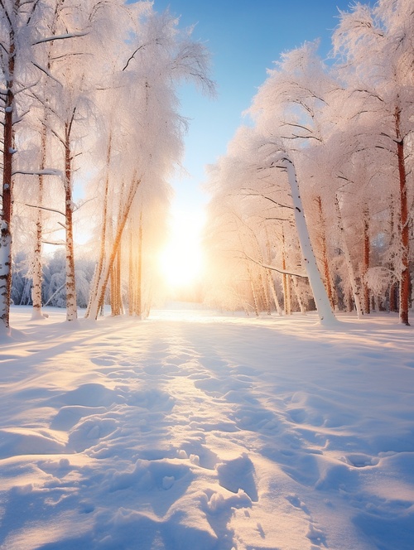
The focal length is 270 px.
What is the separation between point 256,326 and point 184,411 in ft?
21.6

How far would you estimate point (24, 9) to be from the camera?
624 cm

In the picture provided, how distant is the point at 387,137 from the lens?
7.91m

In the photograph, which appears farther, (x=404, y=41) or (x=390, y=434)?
(x=404, y=41)

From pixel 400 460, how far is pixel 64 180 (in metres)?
8.34

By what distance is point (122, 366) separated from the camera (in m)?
3.84

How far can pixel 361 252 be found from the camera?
16484 mm

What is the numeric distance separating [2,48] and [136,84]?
3630 mm

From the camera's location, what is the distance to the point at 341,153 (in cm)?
833

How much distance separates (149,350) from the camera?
497 cm

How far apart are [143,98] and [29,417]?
985 cm

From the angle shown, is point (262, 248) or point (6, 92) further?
point (262, 248)

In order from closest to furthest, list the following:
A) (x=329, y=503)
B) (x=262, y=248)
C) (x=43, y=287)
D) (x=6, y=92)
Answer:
1. (x=329, y=503)
2. (x=6, y=92)
3. (x=262, y=248)
4. (x=43, y=287)

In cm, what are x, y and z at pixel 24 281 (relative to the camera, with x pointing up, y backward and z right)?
(-87, -3844, -2565)

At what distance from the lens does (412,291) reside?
1886 centimetres

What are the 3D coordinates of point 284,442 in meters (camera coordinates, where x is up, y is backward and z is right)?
(-1.26, -2.05, 0.58)

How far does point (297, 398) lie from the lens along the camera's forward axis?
2807 millimetres

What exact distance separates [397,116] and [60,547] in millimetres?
10690

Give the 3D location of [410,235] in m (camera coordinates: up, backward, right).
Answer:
(1.83, -12.72, 9.45)

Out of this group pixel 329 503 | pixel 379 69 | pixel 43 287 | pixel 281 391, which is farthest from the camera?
pixel 43 287

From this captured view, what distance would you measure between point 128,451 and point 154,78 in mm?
10384

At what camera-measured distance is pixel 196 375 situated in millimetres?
3535

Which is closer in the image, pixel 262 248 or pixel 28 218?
pixel 28 218
